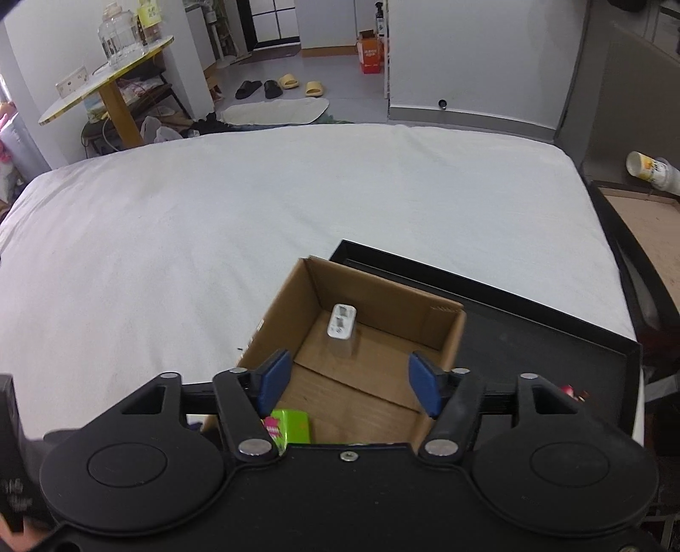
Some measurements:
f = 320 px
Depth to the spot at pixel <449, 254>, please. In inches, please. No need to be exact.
16 in

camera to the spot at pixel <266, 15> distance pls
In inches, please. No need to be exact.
87 in

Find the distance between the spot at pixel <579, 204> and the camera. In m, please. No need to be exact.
0.45 m

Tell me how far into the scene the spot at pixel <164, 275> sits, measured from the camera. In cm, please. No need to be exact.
43 cm

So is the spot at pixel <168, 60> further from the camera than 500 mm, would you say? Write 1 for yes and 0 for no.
1

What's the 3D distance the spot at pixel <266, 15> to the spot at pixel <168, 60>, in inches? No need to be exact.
69 in

